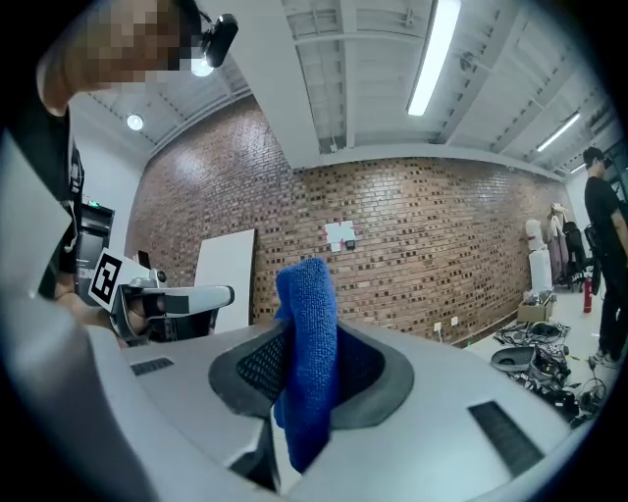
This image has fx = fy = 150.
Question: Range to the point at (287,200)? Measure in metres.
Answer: roughly 1.71 m

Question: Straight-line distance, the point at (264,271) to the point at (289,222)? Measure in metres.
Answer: roughly 0.63 m

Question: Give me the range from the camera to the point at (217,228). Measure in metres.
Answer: roughly 1.82 m

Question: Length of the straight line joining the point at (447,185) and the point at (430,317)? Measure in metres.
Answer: roughly 1.61 m

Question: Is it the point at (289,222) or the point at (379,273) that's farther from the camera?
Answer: the point at (289,222)

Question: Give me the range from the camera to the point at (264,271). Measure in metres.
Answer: roughly 1.62 m

